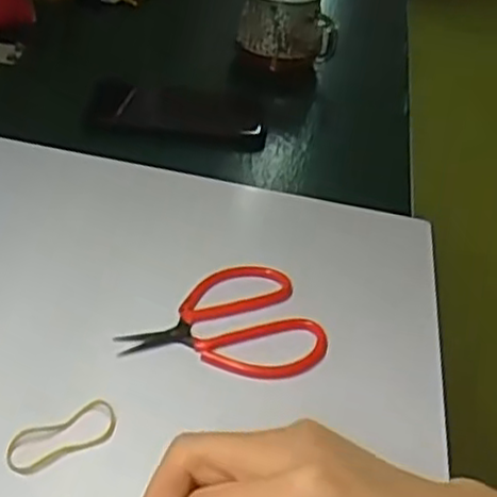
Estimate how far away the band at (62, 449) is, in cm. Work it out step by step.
Endpoints: (6, 461), (115, 413)
Real size: about 5.8 cm
Size in the image = sqrt((115 - 6)^2 + (461 - 413)^2) = 119 px
Focal length: about 730 px
Depth = focal length * real size / size in the image = 730 * 5.8 / 119 = 35.6 cm
